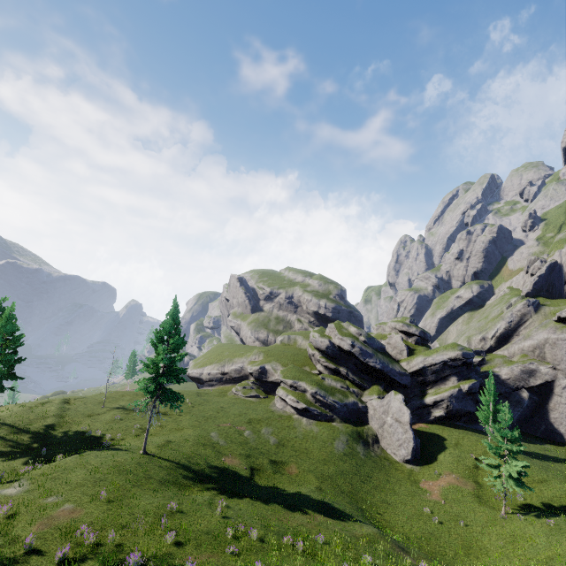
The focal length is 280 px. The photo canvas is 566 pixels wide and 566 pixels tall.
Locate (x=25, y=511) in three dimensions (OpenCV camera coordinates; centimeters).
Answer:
(-1603, 1421, 1759)

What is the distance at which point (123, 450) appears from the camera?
2728 centimetres

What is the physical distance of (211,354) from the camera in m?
65.5

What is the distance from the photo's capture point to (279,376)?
50.3m

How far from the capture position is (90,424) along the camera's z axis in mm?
34375

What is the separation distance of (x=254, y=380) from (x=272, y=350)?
26.6 ft

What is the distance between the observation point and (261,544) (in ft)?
60.2

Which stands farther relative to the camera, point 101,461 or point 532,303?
point 532,303

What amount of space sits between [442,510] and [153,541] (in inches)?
1184

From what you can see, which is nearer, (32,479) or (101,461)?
(32,479)

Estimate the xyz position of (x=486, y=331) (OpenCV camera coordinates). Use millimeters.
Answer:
(44547, 10533, 61844)

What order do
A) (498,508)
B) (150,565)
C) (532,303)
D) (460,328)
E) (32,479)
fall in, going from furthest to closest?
(460,328), (532,303), (498,508), (32,479), (150,565)

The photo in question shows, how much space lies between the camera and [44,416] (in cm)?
3438

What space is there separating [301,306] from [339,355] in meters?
29.0

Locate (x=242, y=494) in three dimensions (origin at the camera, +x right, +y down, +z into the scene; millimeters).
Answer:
(-3586, 18875, 25219)

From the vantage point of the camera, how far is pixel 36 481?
67.7ft

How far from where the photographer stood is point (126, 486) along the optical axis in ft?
71.2

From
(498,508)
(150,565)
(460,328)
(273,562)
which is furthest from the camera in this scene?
(460,328)

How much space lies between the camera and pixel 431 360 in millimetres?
48750

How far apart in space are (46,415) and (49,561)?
26817 millimetres

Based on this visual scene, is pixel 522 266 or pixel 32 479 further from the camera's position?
pixel 522 266

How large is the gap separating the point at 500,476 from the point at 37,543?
39.3 metres

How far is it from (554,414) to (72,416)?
2863 inches
